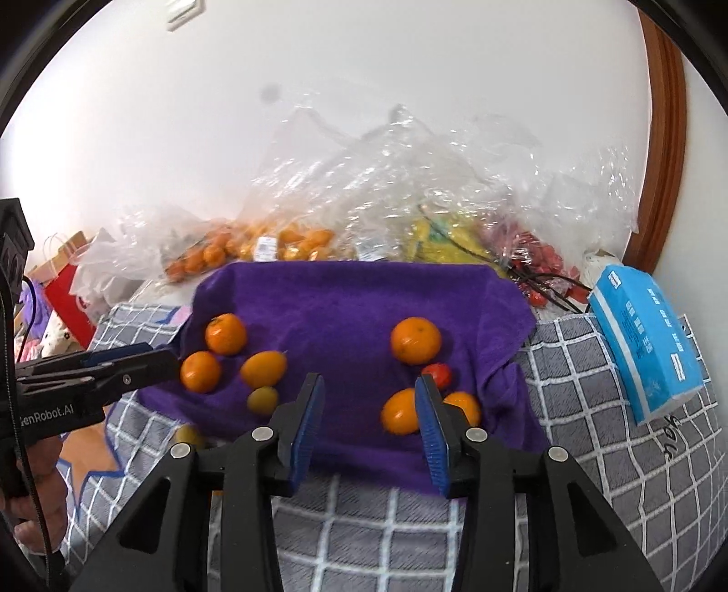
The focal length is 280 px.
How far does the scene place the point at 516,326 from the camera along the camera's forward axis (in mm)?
225

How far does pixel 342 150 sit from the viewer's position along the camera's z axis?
1.082ft

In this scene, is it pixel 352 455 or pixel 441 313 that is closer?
pixel 352 455

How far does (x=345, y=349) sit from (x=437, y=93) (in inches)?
13.83

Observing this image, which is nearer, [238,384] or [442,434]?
[442,434]

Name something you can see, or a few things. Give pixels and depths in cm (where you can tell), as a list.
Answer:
- blue packet (646,346)
- mandarin (415,340): 22.6 cm
- small red fruit (439,375)
- white wall (319,91): 30.5 cm

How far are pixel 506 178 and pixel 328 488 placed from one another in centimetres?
41.1

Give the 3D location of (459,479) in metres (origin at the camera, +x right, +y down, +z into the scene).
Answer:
(0.024, 0.045, 0.063)

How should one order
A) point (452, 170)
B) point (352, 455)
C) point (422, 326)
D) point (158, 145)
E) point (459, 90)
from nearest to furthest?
point (352, 455) < point (422, 326) < point (452, 170) < point (459, 90) < point (158, 145)

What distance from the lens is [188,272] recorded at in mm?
404

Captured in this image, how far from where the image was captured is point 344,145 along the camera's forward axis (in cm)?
32.6

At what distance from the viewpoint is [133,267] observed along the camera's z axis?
0.948 ft

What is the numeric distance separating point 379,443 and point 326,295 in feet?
0.602

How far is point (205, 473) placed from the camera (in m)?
0.061

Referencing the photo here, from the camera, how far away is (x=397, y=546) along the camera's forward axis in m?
0.133

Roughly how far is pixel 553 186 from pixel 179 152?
635mm

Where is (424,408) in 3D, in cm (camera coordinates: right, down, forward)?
(2.0, 3.6, 9.8)

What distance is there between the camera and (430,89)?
0.286 metres
